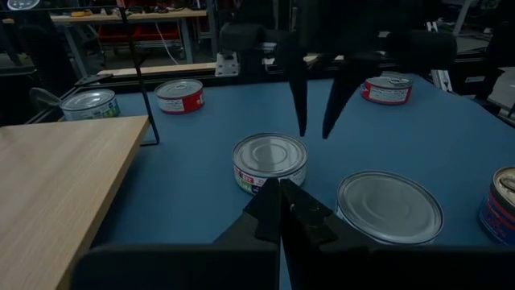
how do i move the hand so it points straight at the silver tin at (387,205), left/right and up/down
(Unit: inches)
right 4.1 inches, then down 2.9 inches
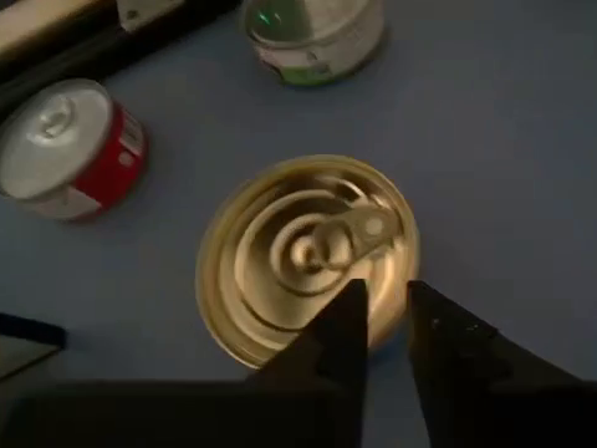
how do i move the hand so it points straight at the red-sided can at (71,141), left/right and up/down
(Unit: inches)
left 6.8 inches, then up 1.0 inches
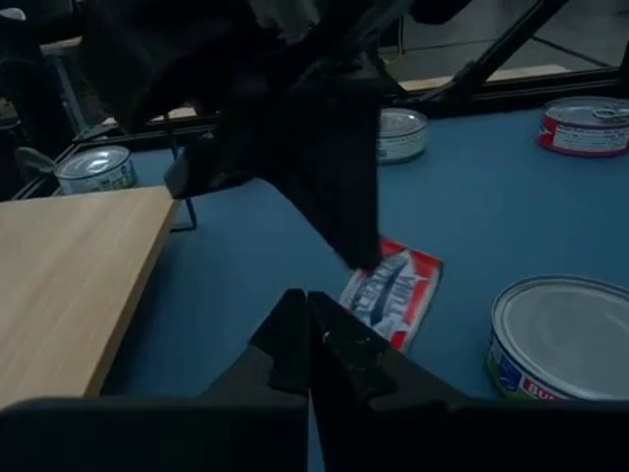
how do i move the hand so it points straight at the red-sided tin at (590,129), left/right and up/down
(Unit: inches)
right 11.3 inches, then up 0.7 inches
